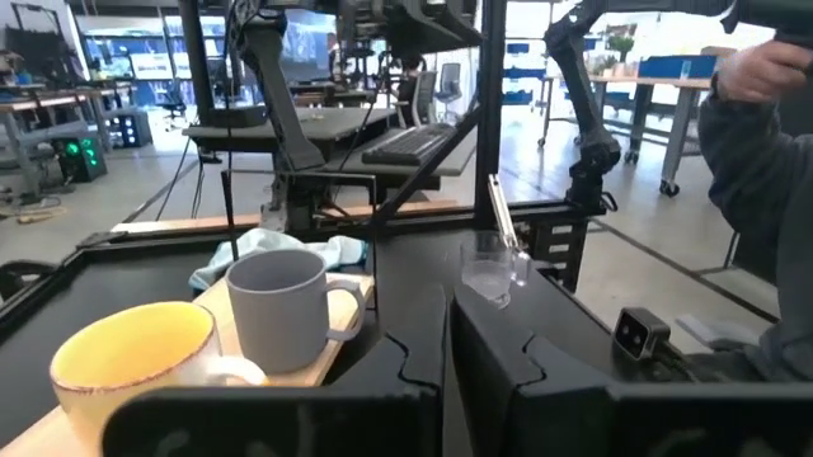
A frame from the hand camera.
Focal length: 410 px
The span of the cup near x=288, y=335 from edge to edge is 0.11 m.
